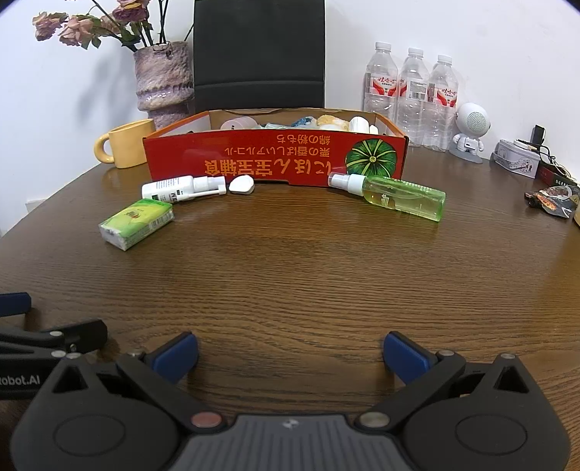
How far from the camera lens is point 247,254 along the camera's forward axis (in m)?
0.223

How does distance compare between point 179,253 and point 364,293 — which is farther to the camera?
point 179,253

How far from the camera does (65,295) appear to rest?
0.180m

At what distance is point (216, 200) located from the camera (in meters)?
0.311

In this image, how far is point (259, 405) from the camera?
11.9 cm

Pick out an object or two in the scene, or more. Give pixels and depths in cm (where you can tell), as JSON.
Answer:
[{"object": "green clear spray bottle", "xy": [391, 193]}, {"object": "red box", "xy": [276, 156], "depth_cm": 31.9}]

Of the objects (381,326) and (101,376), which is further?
(381,326)

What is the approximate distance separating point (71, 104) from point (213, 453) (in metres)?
0.997

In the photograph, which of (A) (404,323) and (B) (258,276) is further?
(B) (258,276)

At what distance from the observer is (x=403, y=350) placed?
10.6 centimetres

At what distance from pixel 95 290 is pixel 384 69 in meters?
0.588

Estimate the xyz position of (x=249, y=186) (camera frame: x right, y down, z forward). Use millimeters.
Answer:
(-45, -55, 317)

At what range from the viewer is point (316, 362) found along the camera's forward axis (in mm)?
140

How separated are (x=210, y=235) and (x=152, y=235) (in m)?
0.060

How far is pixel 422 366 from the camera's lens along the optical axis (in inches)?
3.46

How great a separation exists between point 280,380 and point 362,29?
2.109ft

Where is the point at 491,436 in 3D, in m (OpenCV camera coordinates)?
(0.043, 0.040, 0.037)

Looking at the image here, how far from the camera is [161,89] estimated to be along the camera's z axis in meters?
0.492
